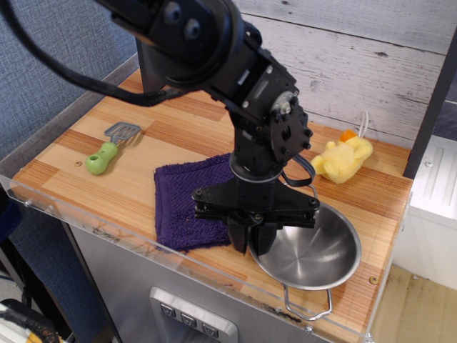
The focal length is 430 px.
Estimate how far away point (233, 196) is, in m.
0.354
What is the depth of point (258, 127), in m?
0.294
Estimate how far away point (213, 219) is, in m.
0.372
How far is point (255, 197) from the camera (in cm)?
33.4
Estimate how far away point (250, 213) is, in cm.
34.6
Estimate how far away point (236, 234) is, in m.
0.369
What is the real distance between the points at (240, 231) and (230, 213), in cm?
1.8
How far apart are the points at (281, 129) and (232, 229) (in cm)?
12.4
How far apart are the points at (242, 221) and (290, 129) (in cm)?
11.3
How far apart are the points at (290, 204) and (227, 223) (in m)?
0.054
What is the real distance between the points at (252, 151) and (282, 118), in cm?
4.2
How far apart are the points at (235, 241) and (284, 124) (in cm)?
14.4
